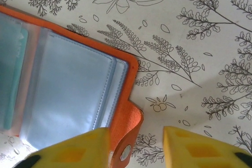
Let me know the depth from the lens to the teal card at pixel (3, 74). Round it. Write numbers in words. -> thirteen centimetres
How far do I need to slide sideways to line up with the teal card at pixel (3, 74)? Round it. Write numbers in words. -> left by ten centimetres
